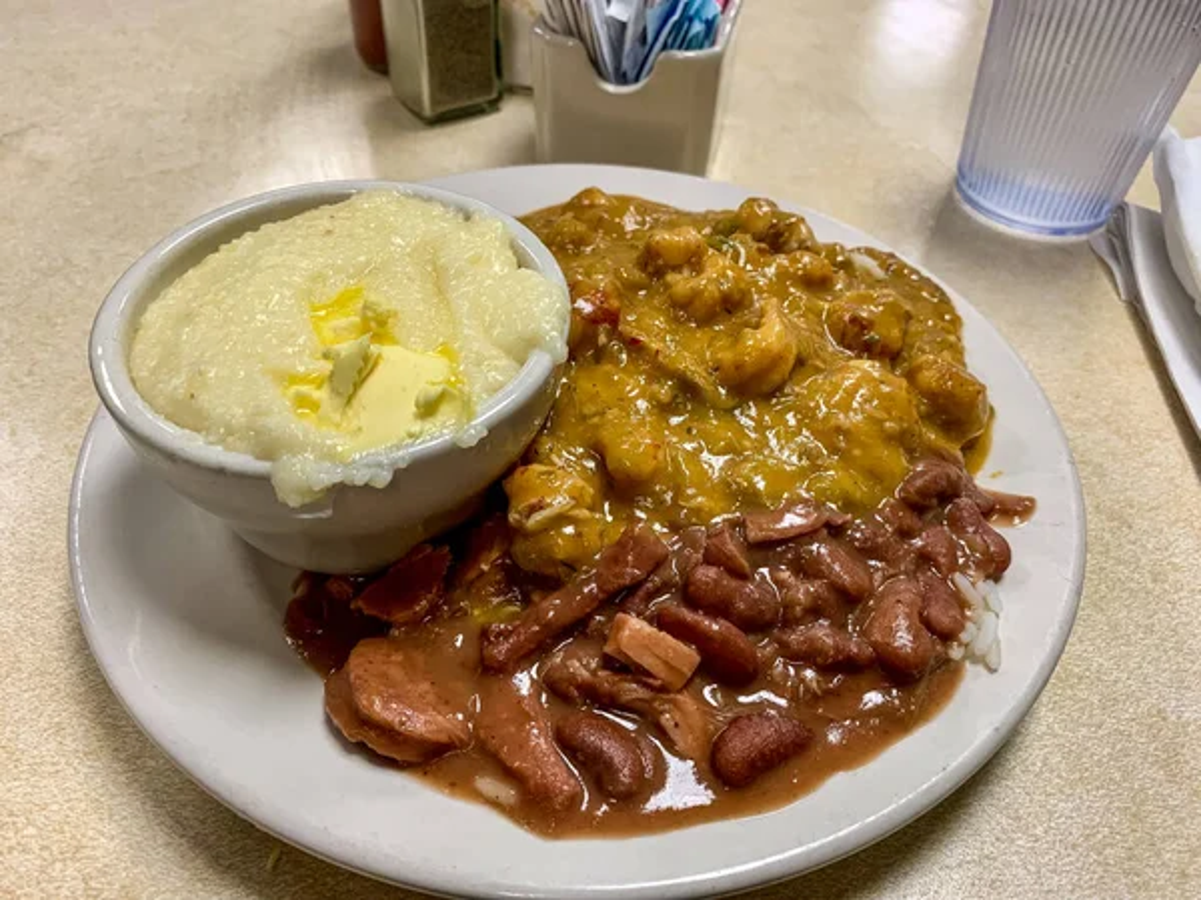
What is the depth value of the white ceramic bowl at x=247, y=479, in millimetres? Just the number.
347
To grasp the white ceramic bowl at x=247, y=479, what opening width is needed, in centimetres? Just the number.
10.2
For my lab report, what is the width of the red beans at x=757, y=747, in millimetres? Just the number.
13
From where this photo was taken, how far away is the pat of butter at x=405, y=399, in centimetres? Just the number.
36.1
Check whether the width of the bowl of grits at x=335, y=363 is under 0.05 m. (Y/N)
N
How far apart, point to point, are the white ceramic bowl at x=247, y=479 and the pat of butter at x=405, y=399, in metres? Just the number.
0.041
